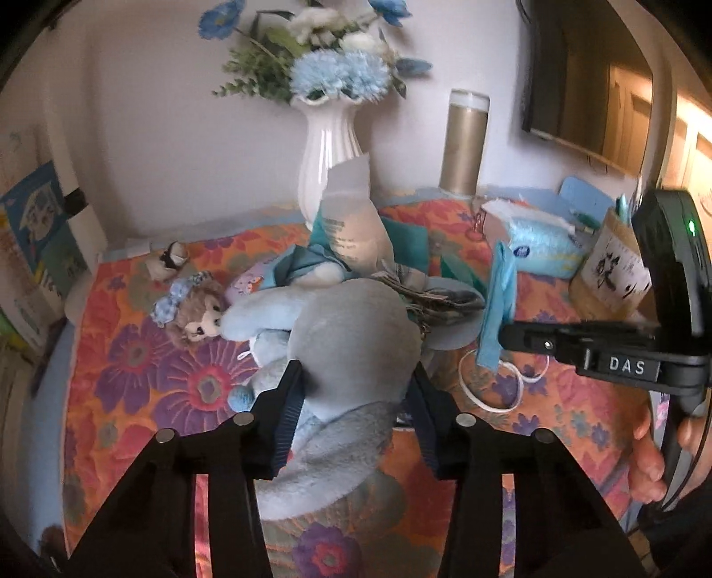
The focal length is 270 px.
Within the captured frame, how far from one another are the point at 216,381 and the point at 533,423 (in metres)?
0.24

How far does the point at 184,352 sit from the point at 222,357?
39 mm

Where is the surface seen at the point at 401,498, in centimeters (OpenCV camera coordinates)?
(2.9, 12.0, 12.9)

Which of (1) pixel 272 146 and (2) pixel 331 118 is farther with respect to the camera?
(1) pixel 272 146

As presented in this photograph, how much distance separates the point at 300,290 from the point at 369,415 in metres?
0.09

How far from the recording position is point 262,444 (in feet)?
0.22

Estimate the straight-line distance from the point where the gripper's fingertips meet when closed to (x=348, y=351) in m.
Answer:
0.03

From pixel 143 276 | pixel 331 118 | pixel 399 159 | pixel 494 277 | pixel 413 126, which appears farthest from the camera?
pixel 399 159

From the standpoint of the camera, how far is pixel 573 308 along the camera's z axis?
0.24 meters

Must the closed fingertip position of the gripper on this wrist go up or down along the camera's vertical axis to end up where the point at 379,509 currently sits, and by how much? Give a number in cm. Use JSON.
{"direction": "down", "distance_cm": 8.9}

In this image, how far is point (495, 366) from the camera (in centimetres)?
17.2

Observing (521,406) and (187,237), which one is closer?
(521,406)

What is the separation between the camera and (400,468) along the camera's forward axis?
14.3cm

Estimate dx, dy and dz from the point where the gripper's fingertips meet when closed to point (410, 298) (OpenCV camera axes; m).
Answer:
(0.035, -0.034, 0.035)

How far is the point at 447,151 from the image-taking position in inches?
15.72

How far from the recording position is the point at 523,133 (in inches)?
17.03

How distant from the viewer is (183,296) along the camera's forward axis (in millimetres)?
187

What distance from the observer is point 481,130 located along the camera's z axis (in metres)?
0.35

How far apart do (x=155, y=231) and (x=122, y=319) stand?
0.615ft

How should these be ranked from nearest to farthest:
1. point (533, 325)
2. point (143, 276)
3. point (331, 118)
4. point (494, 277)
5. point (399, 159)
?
1. point (533, 325)
2. point (494, 277)
3. point (331, 118)
4. point (143, 276)
5. point (399, 159)

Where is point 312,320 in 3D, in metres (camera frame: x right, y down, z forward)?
(-0.018, 0.011, 0.123)

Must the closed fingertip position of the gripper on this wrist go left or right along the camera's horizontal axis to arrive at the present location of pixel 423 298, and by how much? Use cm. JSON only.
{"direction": "right", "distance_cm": 4.4}

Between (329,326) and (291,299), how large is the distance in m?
0.05

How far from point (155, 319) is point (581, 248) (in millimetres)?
466

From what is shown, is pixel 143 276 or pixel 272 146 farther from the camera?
pixel 272 146

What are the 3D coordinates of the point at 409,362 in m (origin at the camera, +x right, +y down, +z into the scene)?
(0.024, 0.028, 0.114)

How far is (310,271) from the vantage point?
0.19 m
